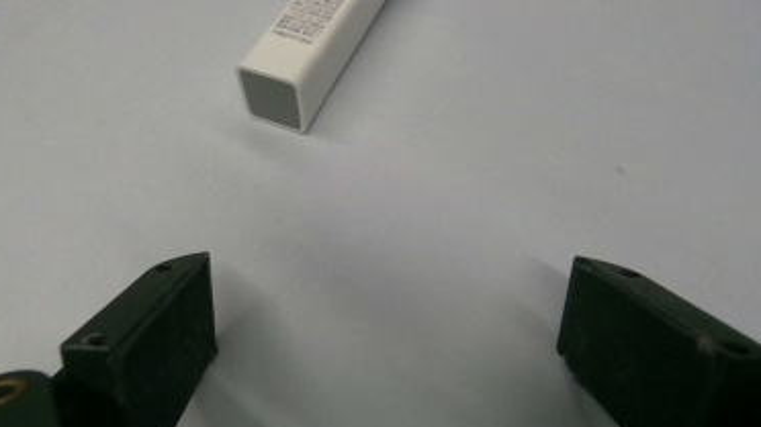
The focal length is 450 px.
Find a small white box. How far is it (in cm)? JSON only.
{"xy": [293, 64], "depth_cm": 11.6}
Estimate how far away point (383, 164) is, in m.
0.12
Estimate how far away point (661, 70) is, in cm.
14.3
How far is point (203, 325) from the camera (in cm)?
8.2
